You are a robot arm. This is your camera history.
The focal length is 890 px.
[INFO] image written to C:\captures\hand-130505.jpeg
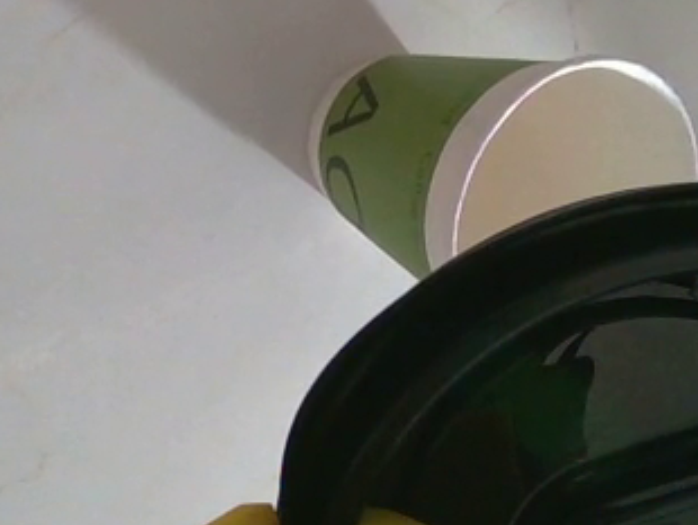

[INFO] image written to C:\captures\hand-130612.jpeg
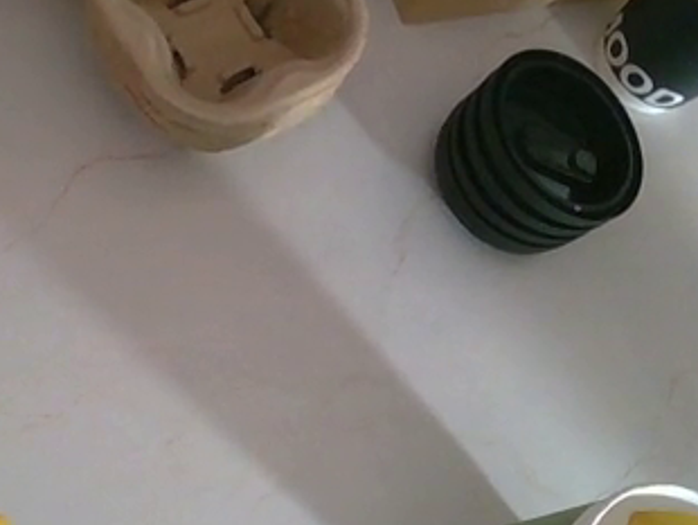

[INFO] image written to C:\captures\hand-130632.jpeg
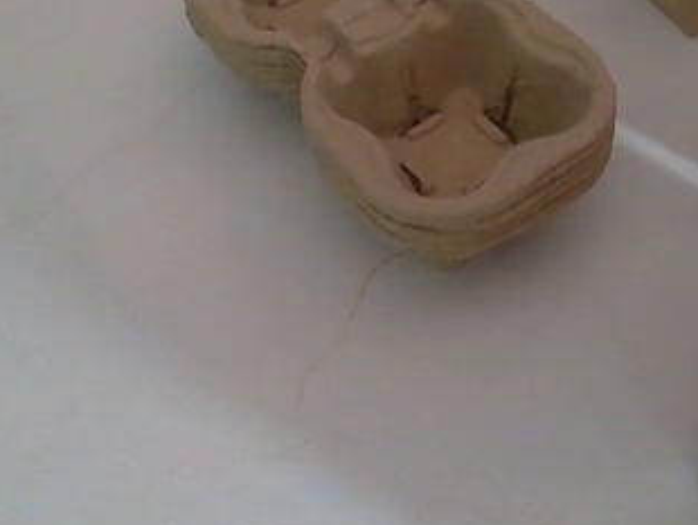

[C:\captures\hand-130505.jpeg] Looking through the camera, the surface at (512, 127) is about 23.3 cm away.
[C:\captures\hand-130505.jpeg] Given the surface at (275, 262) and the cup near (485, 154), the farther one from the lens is the surface at (275, 262).
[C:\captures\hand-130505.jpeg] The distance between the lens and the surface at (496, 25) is 34.5 cm.
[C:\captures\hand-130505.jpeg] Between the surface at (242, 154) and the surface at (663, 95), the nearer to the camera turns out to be the surface at (663, 95).
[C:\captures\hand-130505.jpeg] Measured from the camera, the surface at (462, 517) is 10.4 cm away.
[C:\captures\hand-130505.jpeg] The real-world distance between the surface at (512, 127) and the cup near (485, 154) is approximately 1.4 cm.
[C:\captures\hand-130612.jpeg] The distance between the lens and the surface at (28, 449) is 35.2 cm.
